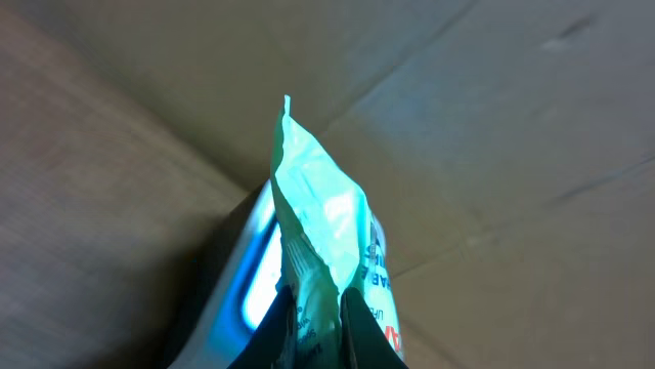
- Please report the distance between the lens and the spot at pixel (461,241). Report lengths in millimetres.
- 269 millimetres
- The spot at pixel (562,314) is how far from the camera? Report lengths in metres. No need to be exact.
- 0.29 metres
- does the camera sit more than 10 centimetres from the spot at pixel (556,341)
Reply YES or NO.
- YES
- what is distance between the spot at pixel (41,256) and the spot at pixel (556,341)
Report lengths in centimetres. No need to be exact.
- 41 centimetres
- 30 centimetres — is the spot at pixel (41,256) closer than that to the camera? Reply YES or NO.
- YES
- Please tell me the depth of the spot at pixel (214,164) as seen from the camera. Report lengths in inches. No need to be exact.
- 10 inches
